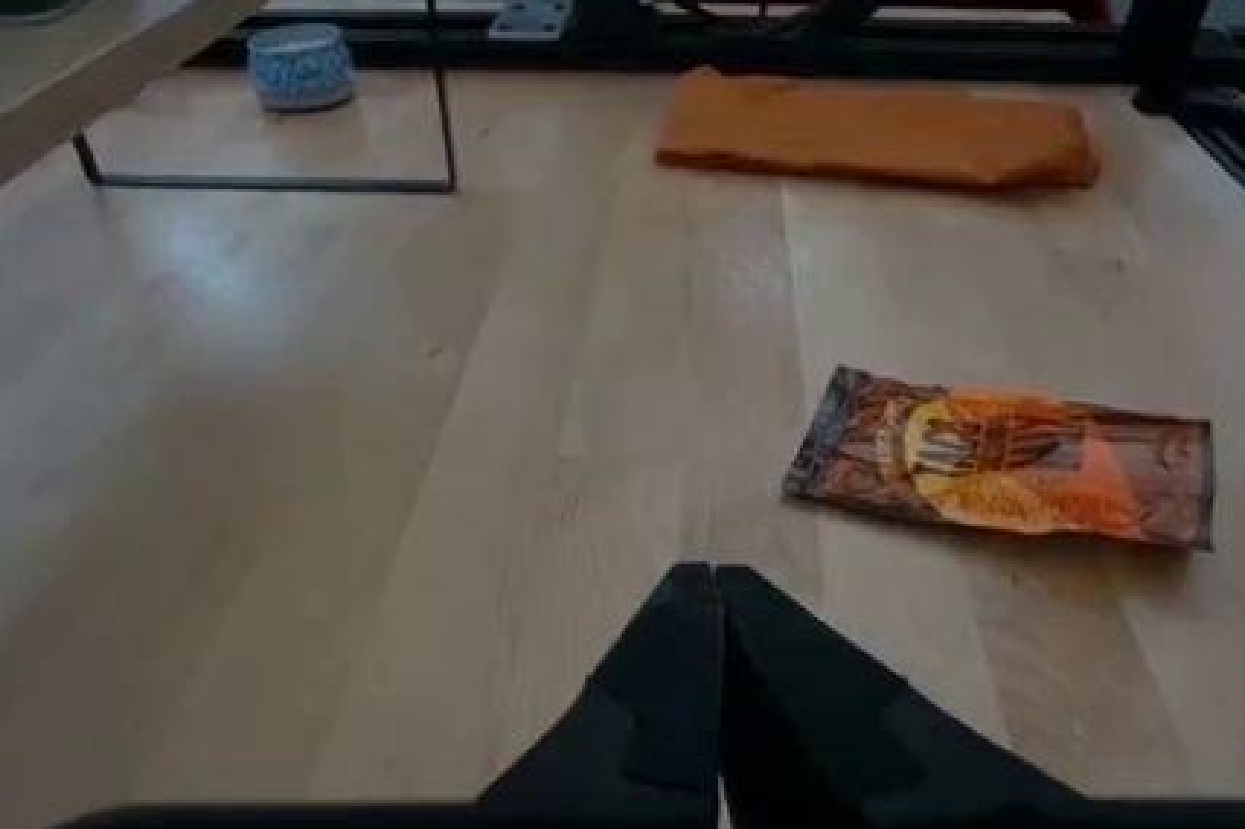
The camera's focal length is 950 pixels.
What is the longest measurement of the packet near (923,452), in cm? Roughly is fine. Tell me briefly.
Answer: Roughly 12 cm.
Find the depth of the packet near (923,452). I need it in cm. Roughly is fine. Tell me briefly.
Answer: Approximately 32 cm.
